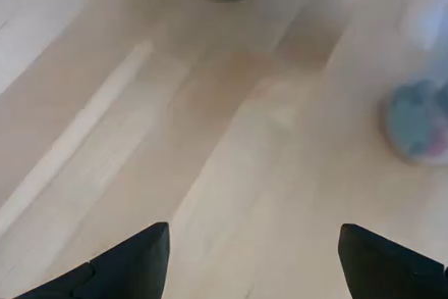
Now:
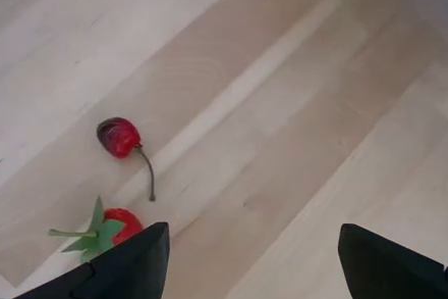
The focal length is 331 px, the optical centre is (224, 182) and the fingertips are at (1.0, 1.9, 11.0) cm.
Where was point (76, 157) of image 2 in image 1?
out of view
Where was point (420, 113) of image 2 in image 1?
[258, 127]
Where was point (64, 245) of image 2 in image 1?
out of view
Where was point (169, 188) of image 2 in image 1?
out of view
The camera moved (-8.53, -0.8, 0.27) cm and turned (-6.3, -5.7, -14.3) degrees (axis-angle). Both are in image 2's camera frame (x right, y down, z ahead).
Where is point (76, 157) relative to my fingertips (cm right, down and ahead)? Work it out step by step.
Match in image 1: out of view, so can't triangulate
Depth by eye ≈ 19.5 cm
Right of the camera = (x - centre x) × depth / focal length = (76 - 224) × 19.5 / 331 = -8.7 cm
Down from the camera = (y - centre y) × depth / focal length = (157 - 182) × 19.5 / 331 = -1.5 cm
Offset = (right, down, depth) - fingertips = (-8.7, -1.5, 19.5) - (1.0, 1.9, 11.0) = (-9.7, -3.4, 8.5) cm
Between the fingers? no
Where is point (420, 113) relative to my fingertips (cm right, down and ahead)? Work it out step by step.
Match in image 1: (258, 127)
Lens distortion: small
Corrected for the turn = (258, 127) rotated by (6.3, 5.7, 14.3) degrees = (310, 103)
Shift in x = 310 - 420 = -110 px
Pixels from centre = 310 - 224 = 86 px
Depth = (focal length × move right - pixels from centre × move ahead) / shift = (331 × (-8.53) - 86 × 0.27) / (-110) = (-2823.43 - 23.22) / (-110) = -2846.65 / (-110) = 25.9 cm
Right of the camera = (x - centre x) × depth / focal length = (420 - 224) × 25.9 / 331 = 15.3 cm
Down from the camera = (y - centre y) × depth / focal length = (113 - 182) × 25.9 / 331 = -5.4 cm
Offset = (right, down, depth) - fingertips = (15.3, -5.4, 25.9) - (1.0, 1.9, 11.0) = (14.3, -7.3, 14.9) cm
Between the fingers? no
